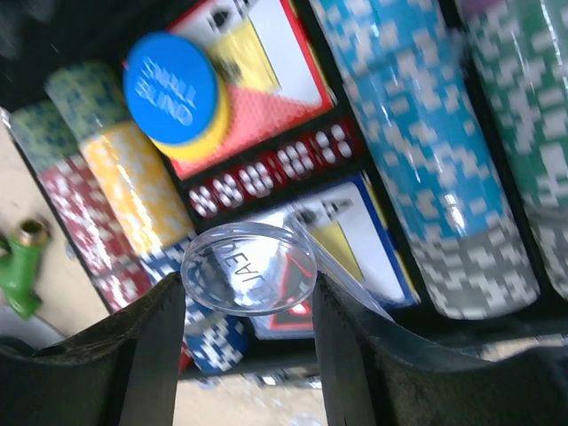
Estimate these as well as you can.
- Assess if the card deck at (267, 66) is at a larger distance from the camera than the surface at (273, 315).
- no
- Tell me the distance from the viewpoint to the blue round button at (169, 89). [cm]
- About 17.4 cm from the camera.
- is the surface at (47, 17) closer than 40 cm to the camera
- yes
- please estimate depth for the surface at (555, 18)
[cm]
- About 11.5 cm from the camera.
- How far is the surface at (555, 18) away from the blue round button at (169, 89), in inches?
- approx 5.6 in
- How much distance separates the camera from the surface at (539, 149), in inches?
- Maybe 5.1 in.
